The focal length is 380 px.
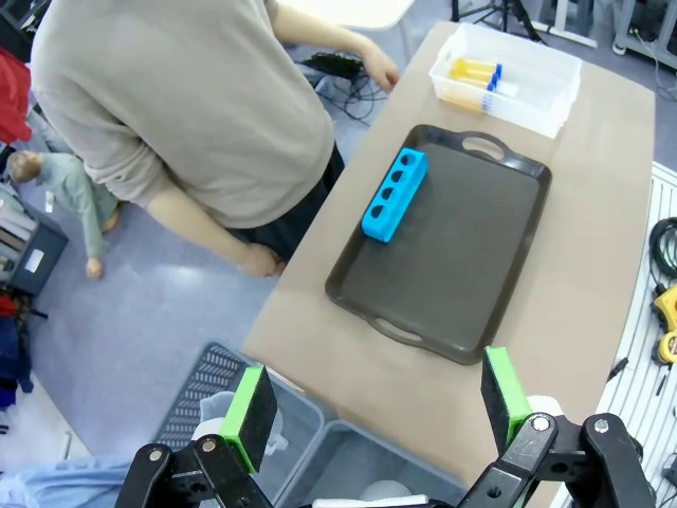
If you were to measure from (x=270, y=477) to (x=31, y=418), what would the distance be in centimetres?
243.8

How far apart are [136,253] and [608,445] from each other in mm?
2315

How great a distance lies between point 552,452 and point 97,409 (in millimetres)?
2295

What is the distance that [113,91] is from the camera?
16.35 inches

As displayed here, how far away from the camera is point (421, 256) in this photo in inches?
25.56

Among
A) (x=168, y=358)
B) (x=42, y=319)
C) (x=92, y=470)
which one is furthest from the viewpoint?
(x=42, y=319)

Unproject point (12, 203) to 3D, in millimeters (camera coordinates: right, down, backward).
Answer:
(-2148, -367, -1815)

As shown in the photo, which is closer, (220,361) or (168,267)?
(220,361)

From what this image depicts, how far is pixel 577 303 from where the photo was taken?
55.8 centimetres

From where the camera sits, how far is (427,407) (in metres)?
0.564

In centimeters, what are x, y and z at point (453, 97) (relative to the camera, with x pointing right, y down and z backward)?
(23.0, -33.7, -73.0)

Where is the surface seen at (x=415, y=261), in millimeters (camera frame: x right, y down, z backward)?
(124, 3, -648)

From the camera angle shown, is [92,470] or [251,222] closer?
[251,222]

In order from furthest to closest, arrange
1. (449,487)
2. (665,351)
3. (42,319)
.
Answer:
(42,319) > (665,351) > (449,487)

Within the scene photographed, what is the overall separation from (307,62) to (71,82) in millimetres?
1810

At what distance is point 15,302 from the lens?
195.6cm

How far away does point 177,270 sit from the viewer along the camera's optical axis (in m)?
1.891

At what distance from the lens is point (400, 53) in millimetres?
2071

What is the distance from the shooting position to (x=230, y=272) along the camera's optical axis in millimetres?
1800

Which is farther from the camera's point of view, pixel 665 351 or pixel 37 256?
pixel 37 256

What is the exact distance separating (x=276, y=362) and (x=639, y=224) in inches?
28.32

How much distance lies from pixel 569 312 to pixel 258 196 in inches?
23.18

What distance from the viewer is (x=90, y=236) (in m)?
1.910
